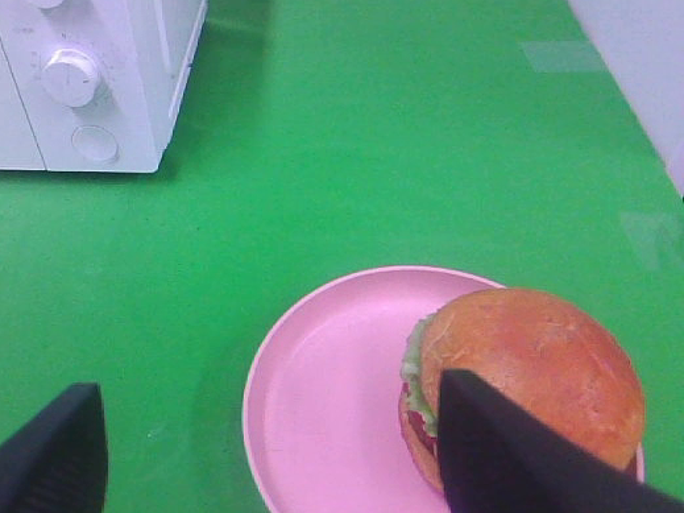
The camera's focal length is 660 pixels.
How much is the width of the button at <96, 144>? Tell me briefly.
Answer:
roughly 3.5 cm
Which is further into the scene, the burger at <535, 346> or the button at <96, 144>? Tell me briefly.
Answer:
The button lies farther out.
Depth reading at the pink plate at <339, 483>? Tell me briefly.
Answer:
Estimated at 37.3 cm.
